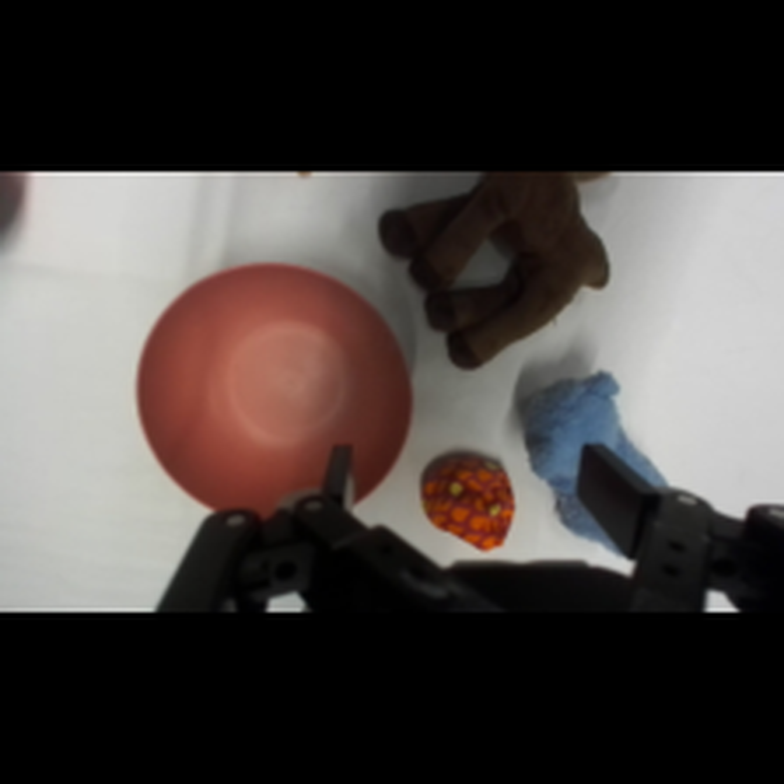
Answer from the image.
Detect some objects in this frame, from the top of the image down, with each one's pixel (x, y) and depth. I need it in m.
- brown stuffed animal: [537, 215], 0.261 m
- red bowl: [246, 390], 0.329 m
- blue cloth: [568, 418], 0.275 m
- orange patterned ball: [470, 498], 0.313 m

